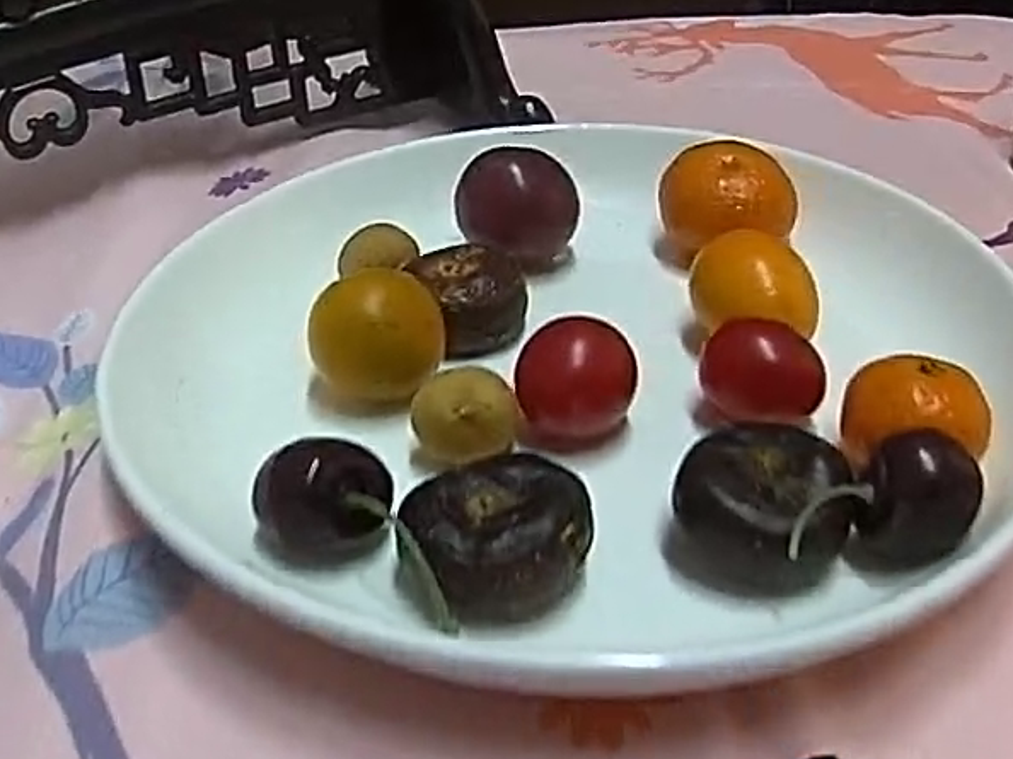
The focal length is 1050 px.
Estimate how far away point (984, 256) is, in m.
0.264
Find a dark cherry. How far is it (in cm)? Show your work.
Position in the image: (321, 498)
Edges: (253, 500), (391, 500)
Span in pixels = 391 − 253 = 138 px
Physical span ≈ 3.0 cm
Distance from the camera = focal length × physical span / span in pixels = 1050 × 3.0 / 138 = 22.8 cm
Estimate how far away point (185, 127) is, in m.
0.459
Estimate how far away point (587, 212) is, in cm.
35.6
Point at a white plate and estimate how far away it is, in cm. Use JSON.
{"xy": [207, 391], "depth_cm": 28.8}
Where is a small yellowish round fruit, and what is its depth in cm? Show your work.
Position in the image: (463, 422)
Edges: (411, 424), (517, 405)
Span in pixels = √((517 − 411)² + (424 − 405)²) = 108 px
Physical span ≈ 2.6 cm
Distance from the camera = focal length × physical span / span in pixels = 1050 × 2.6 / 108 = 25.3 cm
